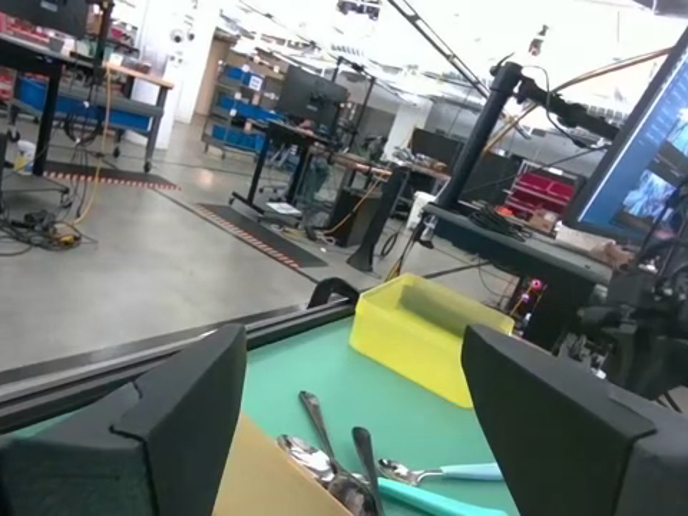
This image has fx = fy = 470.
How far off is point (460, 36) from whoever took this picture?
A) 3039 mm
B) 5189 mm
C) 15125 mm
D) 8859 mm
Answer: B)
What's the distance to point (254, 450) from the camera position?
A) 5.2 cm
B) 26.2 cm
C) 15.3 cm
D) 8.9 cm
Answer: B)
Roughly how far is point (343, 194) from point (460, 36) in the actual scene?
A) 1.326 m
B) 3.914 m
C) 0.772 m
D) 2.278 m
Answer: D)
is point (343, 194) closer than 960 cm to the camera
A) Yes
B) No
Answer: A)
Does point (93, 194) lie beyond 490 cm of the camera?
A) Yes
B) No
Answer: B)
